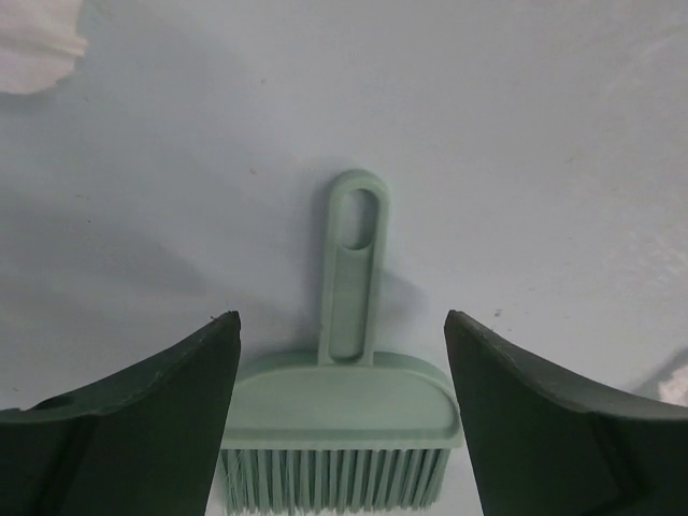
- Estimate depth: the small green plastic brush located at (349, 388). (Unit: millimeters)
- 190 mm
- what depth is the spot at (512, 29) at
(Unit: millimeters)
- 120 mm
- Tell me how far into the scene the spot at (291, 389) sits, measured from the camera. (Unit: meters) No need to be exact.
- 0.19 m
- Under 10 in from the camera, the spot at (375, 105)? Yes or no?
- Yes
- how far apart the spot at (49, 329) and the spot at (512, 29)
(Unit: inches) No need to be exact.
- 8 in
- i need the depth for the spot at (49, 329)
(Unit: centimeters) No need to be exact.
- 16 cm
